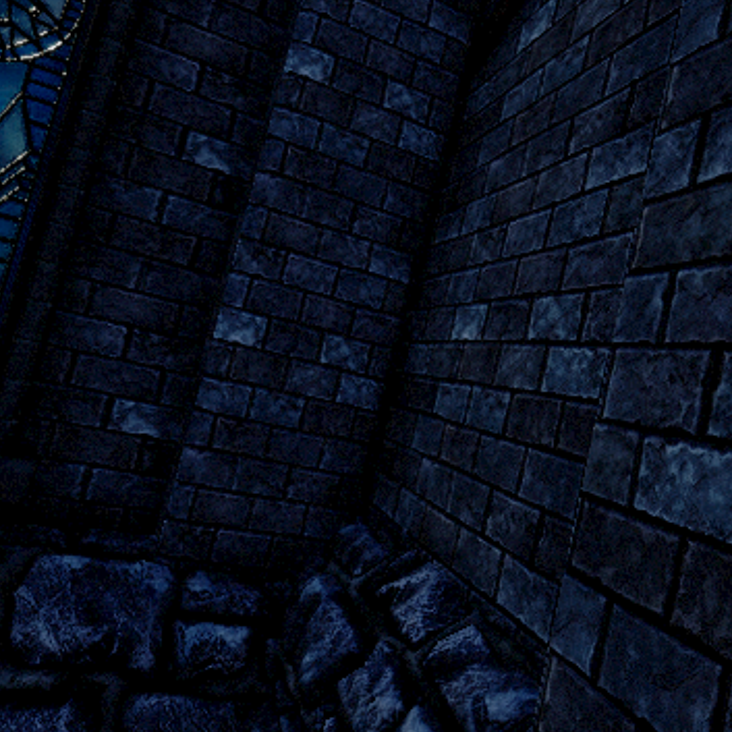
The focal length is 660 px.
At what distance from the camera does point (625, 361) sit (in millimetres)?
1536

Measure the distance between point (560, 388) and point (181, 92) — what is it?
2.72 m

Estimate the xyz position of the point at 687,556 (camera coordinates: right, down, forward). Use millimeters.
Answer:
(620, 365, 1235)

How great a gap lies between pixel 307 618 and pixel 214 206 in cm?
222

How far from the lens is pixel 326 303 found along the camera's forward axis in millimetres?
3673

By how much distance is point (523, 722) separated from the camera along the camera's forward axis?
5.93 feet

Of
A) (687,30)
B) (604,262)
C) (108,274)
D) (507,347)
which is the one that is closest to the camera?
(687,30)

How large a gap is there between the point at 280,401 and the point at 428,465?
2.95 feet

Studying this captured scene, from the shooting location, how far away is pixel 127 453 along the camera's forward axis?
3707 mm

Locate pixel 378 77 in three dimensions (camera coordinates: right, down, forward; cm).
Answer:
(8, -164, 370)

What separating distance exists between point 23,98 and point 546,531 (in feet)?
11.6

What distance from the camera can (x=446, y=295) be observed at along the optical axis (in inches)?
139

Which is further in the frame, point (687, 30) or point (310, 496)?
point (310, 496)

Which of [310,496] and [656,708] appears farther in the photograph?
[310,496]

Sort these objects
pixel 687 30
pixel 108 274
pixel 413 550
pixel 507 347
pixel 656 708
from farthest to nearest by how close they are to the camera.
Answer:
pixel 108 274 → pixel 413 550 → pixel 507 347 → pixel 687 30 → pixel 656 708

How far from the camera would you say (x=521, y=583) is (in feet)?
7.40

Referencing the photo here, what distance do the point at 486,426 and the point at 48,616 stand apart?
214 centimetres

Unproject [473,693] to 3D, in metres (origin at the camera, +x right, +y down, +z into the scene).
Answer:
(0.33, 0.98, 2.00)

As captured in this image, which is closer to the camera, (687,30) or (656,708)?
(656,708)

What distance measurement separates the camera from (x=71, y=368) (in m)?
3.62

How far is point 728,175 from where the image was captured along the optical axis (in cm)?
134

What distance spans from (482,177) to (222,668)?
8.87ft

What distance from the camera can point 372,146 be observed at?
3705 mm
